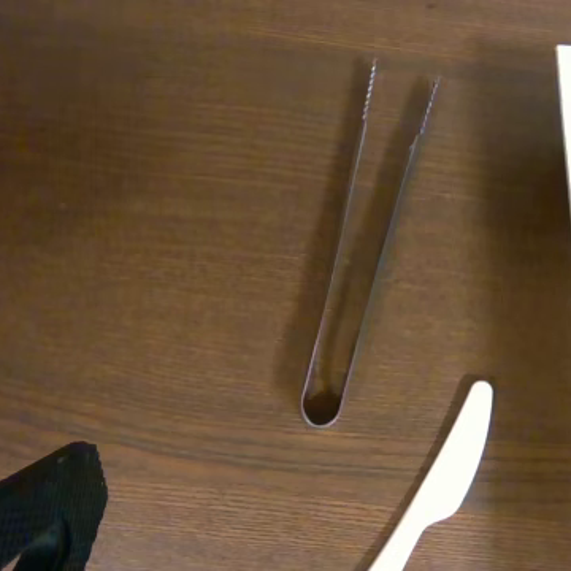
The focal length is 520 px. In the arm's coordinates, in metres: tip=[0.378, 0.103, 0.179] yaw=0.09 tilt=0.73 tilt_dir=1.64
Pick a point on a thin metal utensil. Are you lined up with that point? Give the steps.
Thin metal utensil: at (322, 413)
Where the gripper would land if lowered vertically: (339, 444)
Gap right in the image ~ -0.010 m
Gap up in the image ~ 0.016 m
Image right, in the arm's axes = (cos(yaw), sin(yaw)) = (cos(0.09), sin(0.09)) = (0.996, 0.090)
Image up, in the arm's axes = (-sin(yaw), cos(yaw)) = (-0.090, 0.996)
Move = gap right * image right + gap up * image up = -0.010 * (0.996, 0.090) + 0.016 * (-0.090, 0.996) = (-0.011, 0.015) m
Goal = tip + move = (0.378, 0.103) + (-0.011, 0.015) = (0.367, 0.118) m
Distance to move = sqrt((-0.011)**2 + 0.015**2) = 0.019 m
Lined up (within 0.02 m)? 0.019 < 0.02, so yes
